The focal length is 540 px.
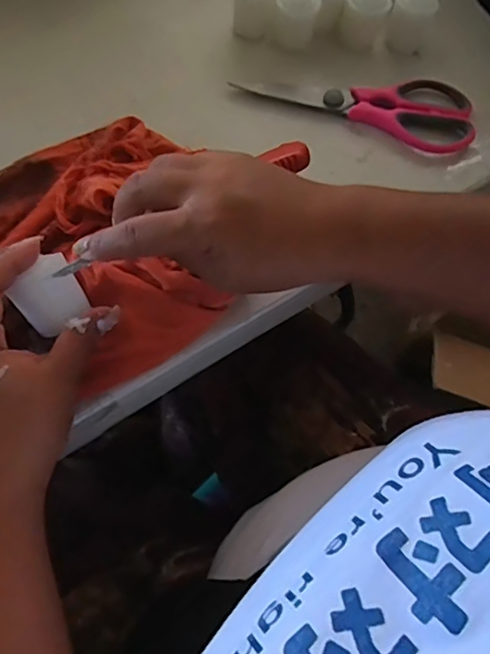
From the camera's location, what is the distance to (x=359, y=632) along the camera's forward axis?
0.697 ft

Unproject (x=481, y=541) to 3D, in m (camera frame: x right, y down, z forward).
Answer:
(0.092, 0.083, 0.215)

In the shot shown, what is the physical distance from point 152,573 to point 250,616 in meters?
0.22

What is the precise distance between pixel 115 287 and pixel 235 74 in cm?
23.3

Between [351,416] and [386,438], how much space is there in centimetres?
3.3

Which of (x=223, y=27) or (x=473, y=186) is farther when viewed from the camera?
(x=223, y=27)

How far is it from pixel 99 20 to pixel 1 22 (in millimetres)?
87

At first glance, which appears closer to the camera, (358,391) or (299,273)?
(299,273)

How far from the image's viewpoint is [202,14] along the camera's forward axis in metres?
0.48

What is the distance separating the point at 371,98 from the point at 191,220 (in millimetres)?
266

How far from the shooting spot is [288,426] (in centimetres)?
48.1

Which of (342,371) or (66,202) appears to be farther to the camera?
(342,371)

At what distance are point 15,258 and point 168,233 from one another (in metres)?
0.09

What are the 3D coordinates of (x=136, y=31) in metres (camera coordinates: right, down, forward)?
(-0.099, -0.270, 0.474)

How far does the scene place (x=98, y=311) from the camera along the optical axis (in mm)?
321

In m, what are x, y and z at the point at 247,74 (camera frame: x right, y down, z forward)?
(0.002, -0.219, 0.452)

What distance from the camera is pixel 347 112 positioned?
1.457ft

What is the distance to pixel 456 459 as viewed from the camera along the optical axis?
247 millimetres

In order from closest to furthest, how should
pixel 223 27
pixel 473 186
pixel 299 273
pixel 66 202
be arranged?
pixel 299 273
pixel 66 202
pixel 473 186
pixel 223 27

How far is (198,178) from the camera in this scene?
0.888ft

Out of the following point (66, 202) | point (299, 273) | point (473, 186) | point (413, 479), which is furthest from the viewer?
point (473, 186)

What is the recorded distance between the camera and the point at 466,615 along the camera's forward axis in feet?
0.67

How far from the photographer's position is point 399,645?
8.12 inches
